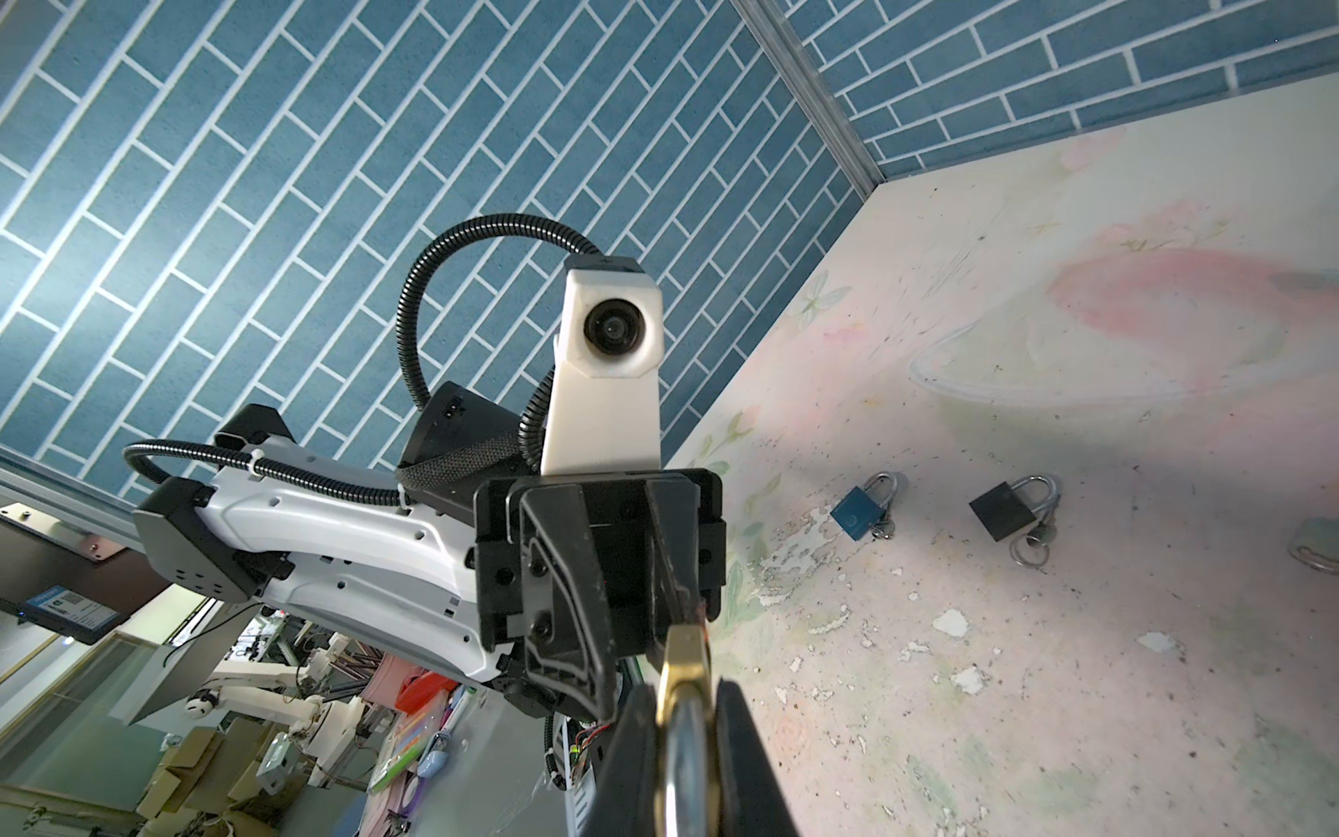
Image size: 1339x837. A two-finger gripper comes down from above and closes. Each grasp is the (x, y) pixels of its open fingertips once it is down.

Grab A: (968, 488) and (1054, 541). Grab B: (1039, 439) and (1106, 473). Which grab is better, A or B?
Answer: A

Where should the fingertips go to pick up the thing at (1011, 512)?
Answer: [[995, 481], [1047, 535]]

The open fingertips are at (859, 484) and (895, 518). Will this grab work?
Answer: Yes

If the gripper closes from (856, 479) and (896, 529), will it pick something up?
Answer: Yes

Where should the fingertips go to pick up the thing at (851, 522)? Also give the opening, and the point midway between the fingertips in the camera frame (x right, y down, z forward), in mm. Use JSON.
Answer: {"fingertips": [[833, 533], [908, 473]], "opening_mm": 82, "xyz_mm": [168, 55, 420]}

